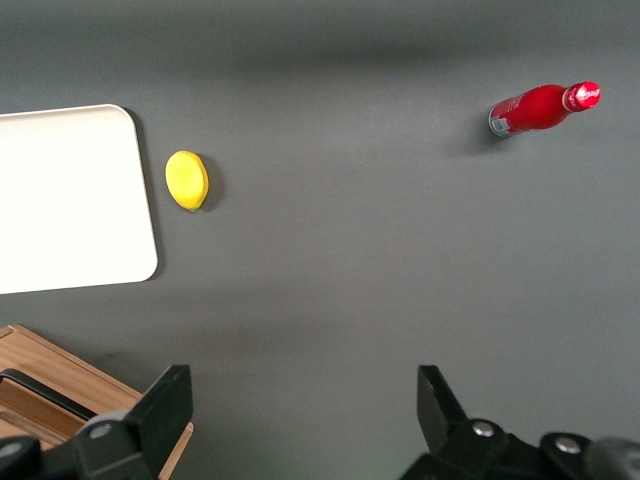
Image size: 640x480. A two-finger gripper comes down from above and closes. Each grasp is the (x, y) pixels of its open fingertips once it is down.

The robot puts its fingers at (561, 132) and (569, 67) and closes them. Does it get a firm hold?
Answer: Yes

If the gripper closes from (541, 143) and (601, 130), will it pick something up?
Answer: No

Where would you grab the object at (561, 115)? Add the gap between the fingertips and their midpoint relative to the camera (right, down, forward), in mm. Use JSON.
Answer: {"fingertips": [[560, 79], [568, 124]], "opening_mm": 49, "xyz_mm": [263, -152, 418]}

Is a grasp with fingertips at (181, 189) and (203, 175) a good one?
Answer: No

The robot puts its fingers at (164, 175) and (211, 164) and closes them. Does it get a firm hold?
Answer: Yes

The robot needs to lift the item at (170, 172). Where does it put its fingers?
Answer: [[167, 157], [210, 202]]

